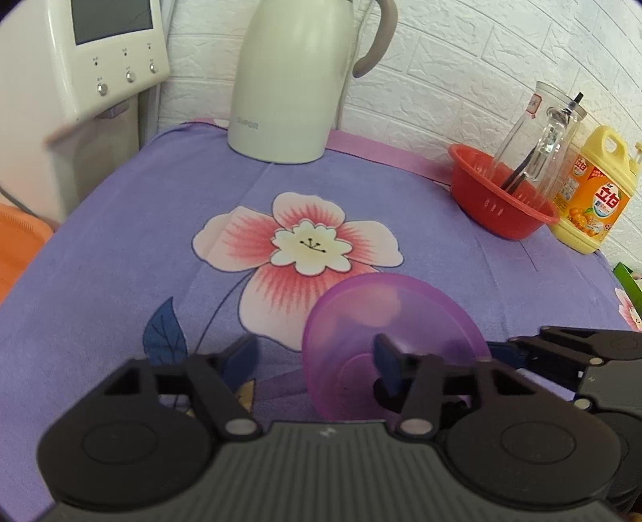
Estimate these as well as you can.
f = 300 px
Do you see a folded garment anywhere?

no

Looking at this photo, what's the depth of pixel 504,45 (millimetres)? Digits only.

302

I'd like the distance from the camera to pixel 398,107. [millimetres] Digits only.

399

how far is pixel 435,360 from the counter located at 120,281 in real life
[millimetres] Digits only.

186

